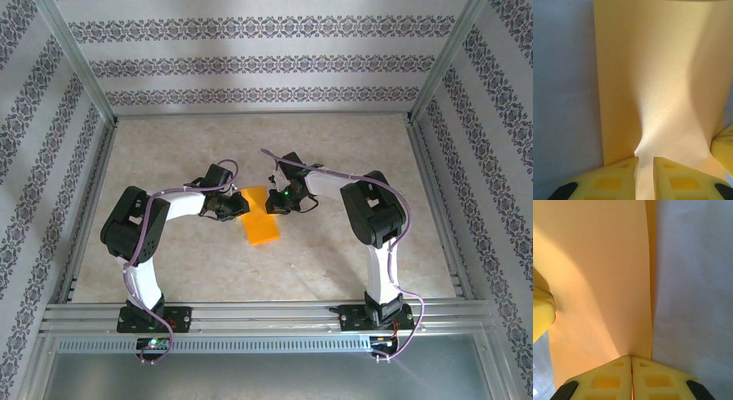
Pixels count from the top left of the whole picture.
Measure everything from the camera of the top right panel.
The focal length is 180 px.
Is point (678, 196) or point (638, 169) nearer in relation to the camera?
point (678, 196)

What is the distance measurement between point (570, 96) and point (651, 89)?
0.123 ft

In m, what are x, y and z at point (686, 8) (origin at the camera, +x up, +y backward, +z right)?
(0.044, -0.082, 0.025)

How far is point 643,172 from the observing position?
0.324ft

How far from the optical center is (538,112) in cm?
6.2

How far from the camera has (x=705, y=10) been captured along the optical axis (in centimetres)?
8.9

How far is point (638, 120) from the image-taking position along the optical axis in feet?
0.28

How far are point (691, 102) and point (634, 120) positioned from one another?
0.04 metres

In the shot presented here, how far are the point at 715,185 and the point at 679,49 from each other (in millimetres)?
63

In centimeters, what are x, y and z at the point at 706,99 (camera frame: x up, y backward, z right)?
(0.0, -11.2, 4.9)

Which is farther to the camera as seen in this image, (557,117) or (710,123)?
(710,123)

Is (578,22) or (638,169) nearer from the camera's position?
(578,22)

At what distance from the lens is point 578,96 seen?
0.07 meters

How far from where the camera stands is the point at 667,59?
8.6 centimetres

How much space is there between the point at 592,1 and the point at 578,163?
2.49 inches

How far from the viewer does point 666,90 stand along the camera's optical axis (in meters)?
0.09

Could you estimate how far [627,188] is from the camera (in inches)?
2.40
